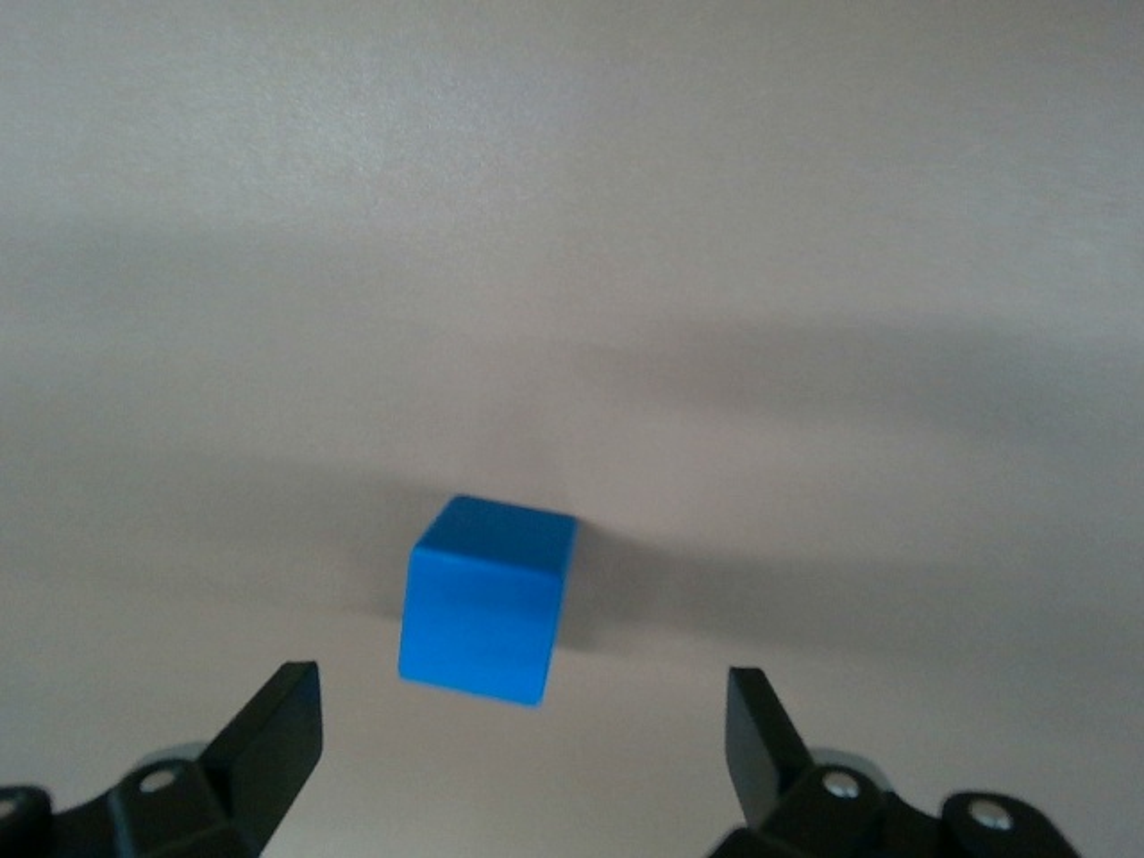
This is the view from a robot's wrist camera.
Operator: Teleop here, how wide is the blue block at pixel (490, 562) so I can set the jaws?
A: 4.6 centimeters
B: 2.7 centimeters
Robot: A
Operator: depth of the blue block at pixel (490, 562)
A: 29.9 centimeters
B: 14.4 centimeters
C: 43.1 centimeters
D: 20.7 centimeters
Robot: D
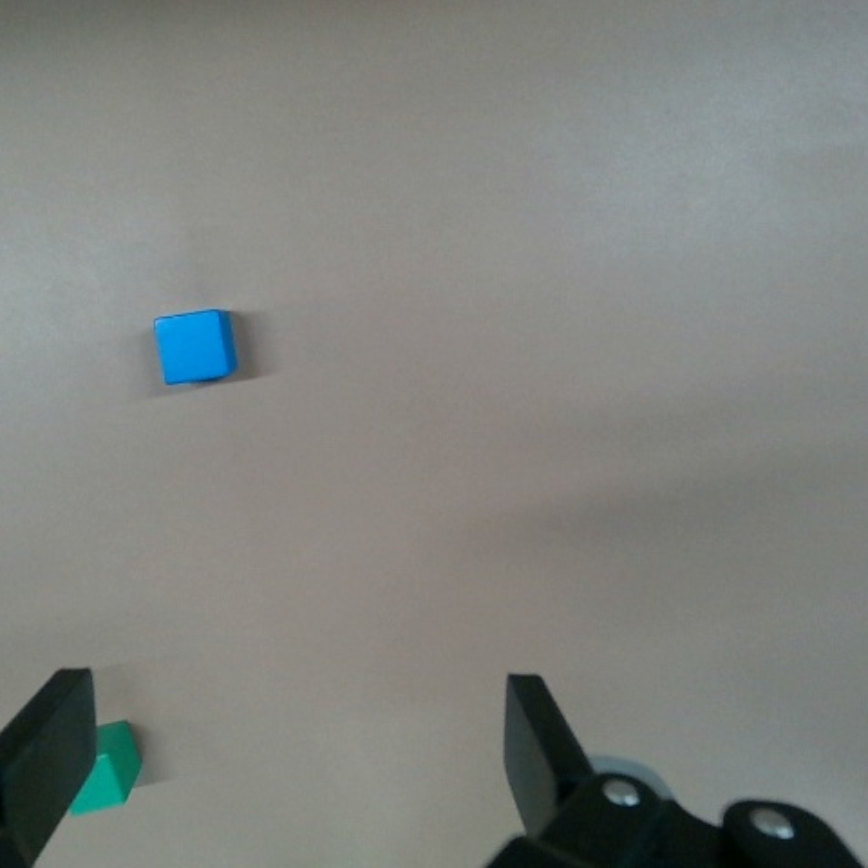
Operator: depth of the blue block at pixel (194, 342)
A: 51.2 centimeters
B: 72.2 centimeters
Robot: A
